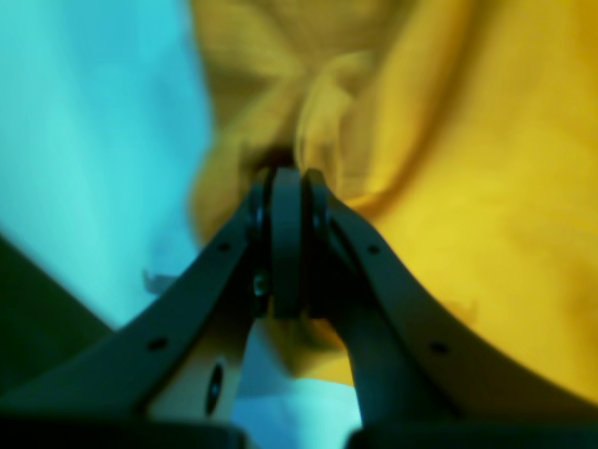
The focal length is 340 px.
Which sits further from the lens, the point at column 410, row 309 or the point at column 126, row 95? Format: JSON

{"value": "point at column 126, row 95"}

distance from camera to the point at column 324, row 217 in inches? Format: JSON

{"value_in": 3.7}

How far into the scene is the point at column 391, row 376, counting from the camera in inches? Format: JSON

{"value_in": 2.5}

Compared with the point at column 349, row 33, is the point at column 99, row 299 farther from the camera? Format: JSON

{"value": true}

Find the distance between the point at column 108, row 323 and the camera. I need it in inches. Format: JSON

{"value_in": 8.8}

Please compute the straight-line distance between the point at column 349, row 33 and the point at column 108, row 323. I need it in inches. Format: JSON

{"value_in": 8.7}

